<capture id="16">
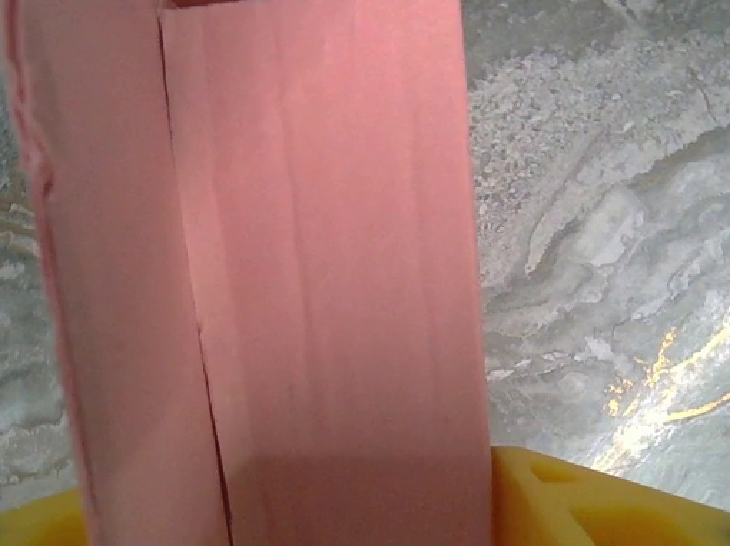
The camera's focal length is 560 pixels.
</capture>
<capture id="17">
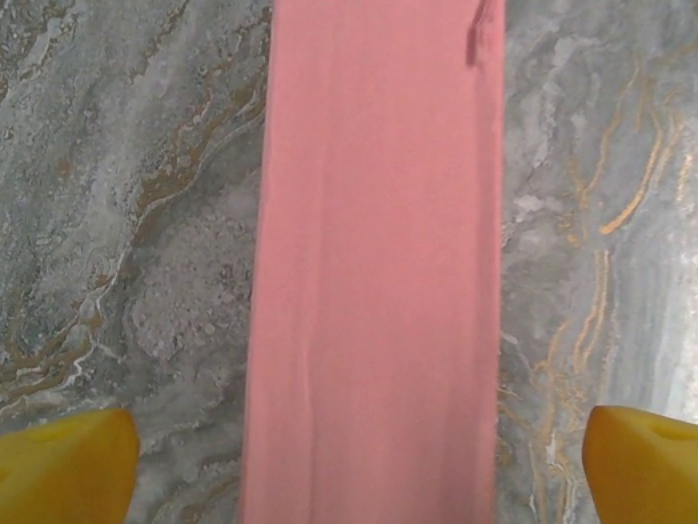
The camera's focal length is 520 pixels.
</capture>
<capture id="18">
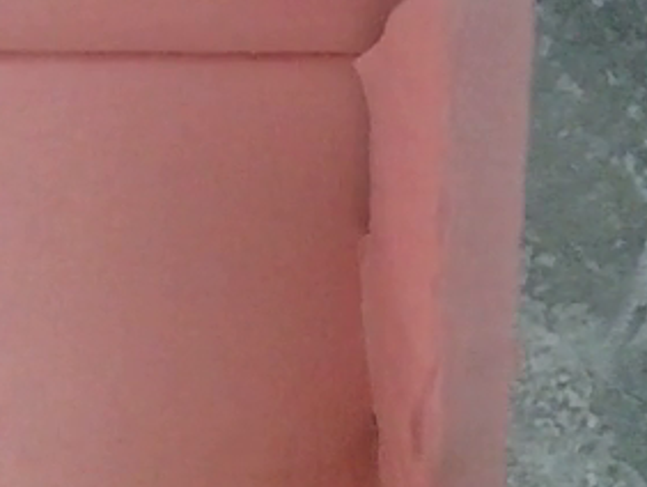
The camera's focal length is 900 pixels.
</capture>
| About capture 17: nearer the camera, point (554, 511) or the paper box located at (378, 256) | The paper box located at (378, 256) |
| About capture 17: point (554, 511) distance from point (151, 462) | 14.1 cm |
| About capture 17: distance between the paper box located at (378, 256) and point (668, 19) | 17.9 cm |
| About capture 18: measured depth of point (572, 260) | 9.3 cm |
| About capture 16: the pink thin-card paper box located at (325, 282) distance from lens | 7.5 cm |
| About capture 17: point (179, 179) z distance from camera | 20.1 cm |
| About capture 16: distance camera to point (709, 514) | 6.8 cm |
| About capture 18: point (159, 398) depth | 8.9 cm |
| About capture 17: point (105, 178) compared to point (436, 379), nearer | Point (436, 379) |
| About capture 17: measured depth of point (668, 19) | 19.0 cm |
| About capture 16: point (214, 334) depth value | 7.6 cm |
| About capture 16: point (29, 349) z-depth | 19.5 cm |
